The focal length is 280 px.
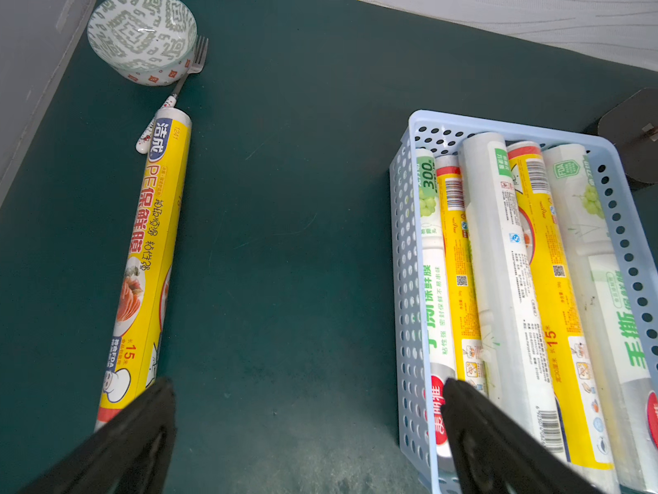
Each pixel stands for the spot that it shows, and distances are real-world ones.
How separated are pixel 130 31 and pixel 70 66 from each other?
0.086 metres

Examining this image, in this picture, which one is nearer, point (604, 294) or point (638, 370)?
point (638, 370)

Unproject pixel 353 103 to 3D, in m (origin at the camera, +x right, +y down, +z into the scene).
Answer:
(0.033, -0.188, 0.386)

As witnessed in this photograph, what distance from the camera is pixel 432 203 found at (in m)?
0.311

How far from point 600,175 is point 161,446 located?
48.4cm

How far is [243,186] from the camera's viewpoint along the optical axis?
324 millimetres

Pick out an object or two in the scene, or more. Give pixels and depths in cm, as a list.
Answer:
- fork (193, 68): 35.5 cm
- patterned bowl (143, 38): 34.6 cm

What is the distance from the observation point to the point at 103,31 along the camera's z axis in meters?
0.310

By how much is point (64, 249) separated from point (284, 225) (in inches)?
9.12

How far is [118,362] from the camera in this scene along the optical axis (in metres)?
0.226

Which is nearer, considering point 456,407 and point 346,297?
point 456,407

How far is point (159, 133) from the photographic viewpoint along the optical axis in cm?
28.9

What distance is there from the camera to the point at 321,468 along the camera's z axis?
0.267 metres

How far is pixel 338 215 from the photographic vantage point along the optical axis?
1.104 ft

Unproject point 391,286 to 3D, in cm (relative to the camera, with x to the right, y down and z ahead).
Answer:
(7.2, 4.2, 32.6)

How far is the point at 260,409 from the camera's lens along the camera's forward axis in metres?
0.269

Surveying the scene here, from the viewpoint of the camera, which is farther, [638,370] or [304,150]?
[304,150]

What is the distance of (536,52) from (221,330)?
632 millimetres
